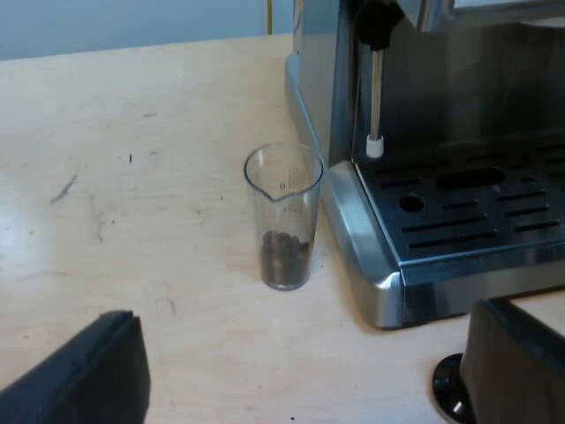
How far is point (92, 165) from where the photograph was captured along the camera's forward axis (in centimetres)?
50.9

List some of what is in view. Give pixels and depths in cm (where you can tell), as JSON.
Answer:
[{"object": "steam wand", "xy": [375, 97], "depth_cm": 36.9}, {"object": "clear measuring glass", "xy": [283, 215]}, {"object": "espresso machine", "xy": [424, 221], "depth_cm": 38.9}]

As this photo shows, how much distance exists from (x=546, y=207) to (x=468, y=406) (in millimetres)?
162

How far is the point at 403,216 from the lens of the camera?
39.1cm

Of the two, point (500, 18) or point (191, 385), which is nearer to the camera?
point (500, 18)

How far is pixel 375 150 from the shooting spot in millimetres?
394

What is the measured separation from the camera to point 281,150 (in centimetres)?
36.4

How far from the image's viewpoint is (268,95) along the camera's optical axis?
586mm

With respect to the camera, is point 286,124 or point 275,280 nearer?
point 275,280

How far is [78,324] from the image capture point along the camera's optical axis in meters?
0.395

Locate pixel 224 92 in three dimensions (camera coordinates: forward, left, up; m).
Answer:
(0.589, 0.071, 0.146)

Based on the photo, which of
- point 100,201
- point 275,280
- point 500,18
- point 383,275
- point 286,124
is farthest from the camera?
point 286,124

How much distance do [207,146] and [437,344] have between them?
0.287 m

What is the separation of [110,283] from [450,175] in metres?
0.279

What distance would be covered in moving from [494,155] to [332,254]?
0.506 ft

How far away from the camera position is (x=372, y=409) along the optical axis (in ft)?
1.163

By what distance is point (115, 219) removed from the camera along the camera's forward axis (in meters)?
0.464

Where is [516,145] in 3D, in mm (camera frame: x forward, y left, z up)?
(446, -188, 66)
